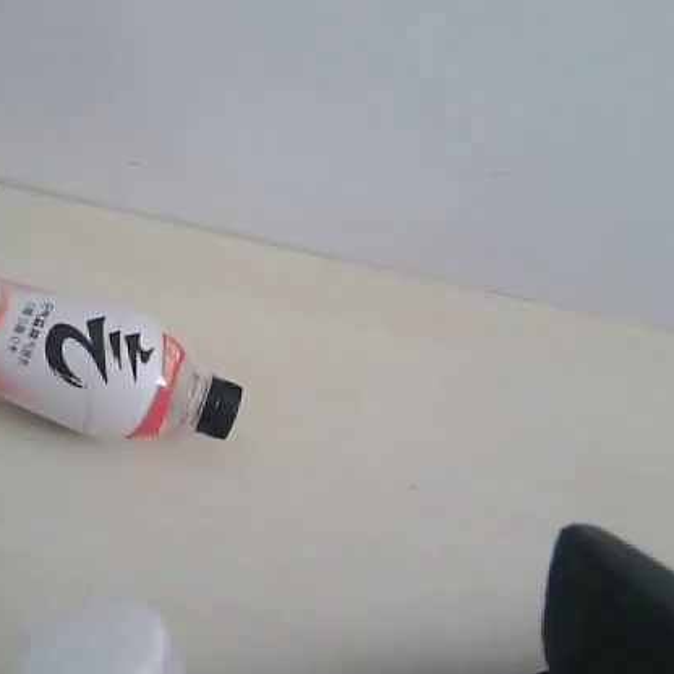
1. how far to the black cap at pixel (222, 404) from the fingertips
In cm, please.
28.5
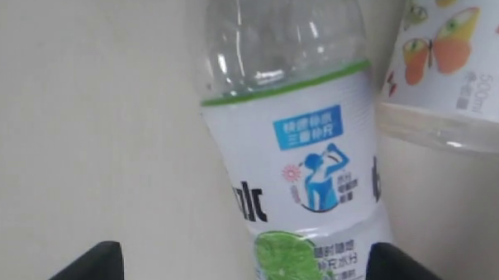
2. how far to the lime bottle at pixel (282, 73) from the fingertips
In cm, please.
11.5
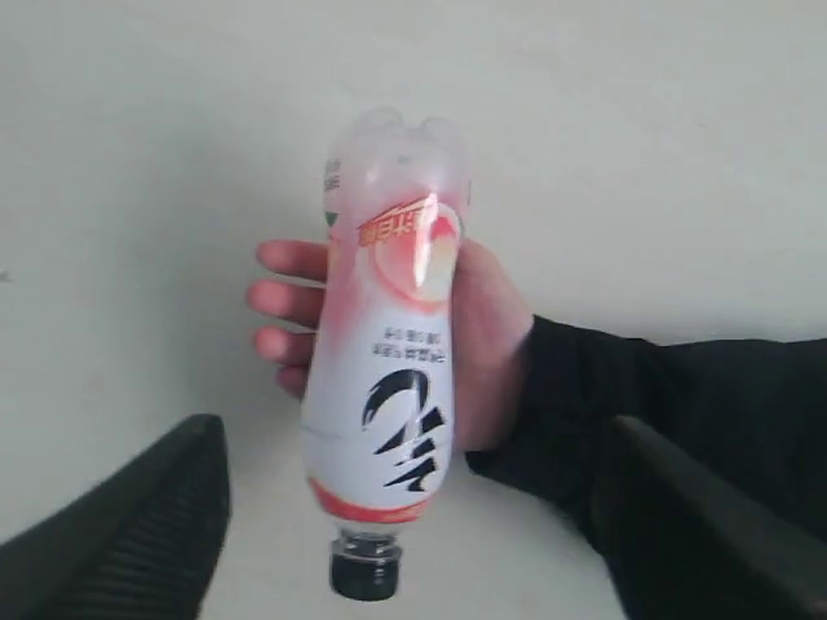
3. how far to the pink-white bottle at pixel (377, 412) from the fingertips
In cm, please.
7.3
